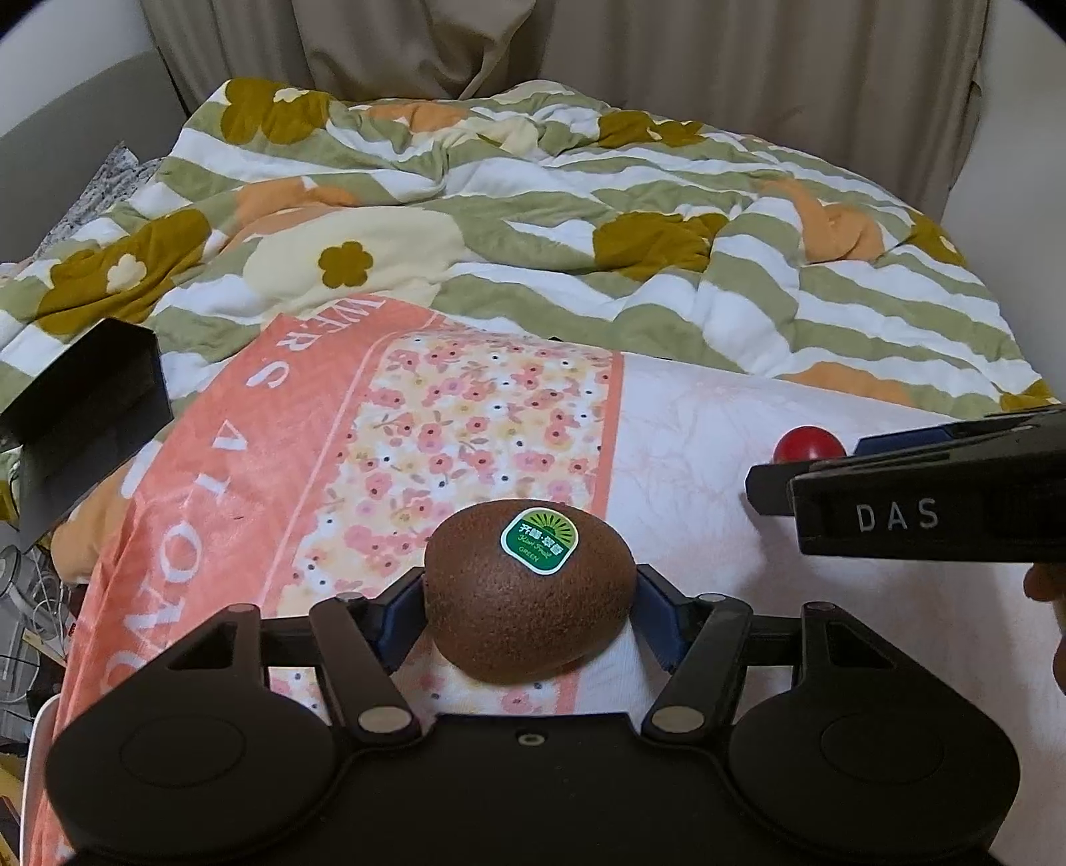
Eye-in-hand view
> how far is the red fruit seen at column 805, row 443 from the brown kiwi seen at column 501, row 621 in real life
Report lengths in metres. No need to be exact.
Approx. 0.13 m
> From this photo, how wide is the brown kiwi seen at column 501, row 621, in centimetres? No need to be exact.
Approx. 6 cm
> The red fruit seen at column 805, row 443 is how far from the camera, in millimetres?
Approx. 170 mm
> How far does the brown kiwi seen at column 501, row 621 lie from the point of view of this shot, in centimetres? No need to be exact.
Approx. 12 cm
